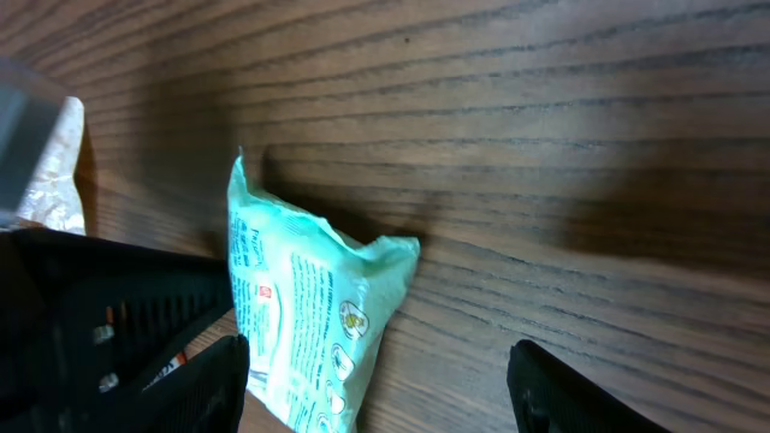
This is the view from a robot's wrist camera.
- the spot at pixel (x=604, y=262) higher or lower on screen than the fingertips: higher
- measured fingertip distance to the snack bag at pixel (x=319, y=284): 0.04 metres
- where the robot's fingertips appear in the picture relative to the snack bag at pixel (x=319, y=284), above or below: below
